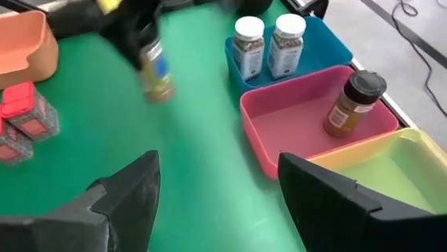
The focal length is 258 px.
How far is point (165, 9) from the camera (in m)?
0.633
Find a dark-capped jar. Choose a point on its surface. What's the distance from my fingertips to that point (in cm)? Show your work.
Where the fingertips would meet: pixel (222, 162), depth ≈ 10.9 cm
Dark-capped jar: pixel (351, 101), depth ≈ 34.2 cm
Ahead = object depth − fingertip depth = 34.2 − 10.9 = 23.3 cm
Right of the fingertips ≈ 19.6 cm
Down from the fingertips ≈ -4.1 cm
Total distance = √(ahead² + right² + down²) = √(23.3² + 19.6² + (-4.1)²) = 30.7 cm
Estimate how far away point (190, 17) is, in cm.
61.8
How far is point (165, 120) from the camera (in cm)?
45.8
